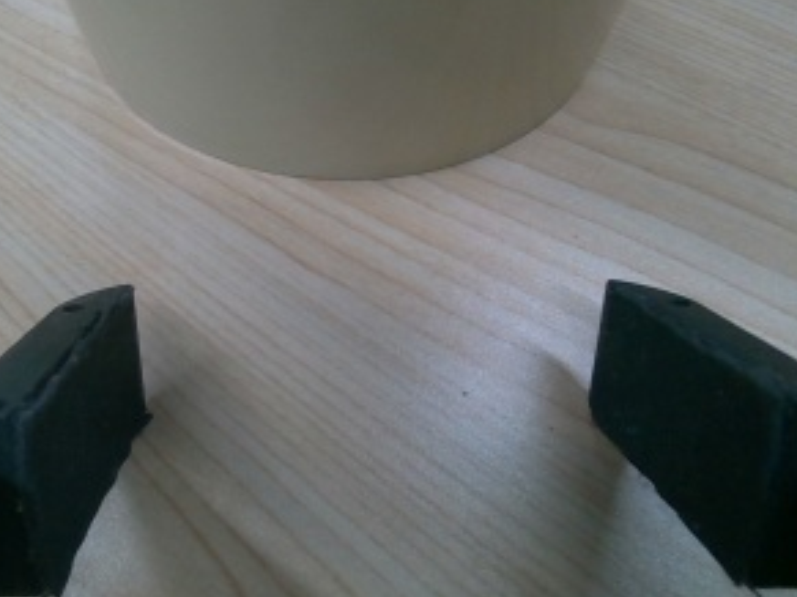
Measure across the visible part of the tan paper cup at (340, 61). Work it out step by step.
Actual span ≈ 10.5 cm
Endpoints: (99, 61), (590, 61)
Apparent span = 590 − 99 = 491 px
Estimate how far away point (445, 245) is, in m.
0.119
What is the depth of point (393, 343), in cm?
10.8
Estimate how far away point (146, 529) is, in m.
0.093
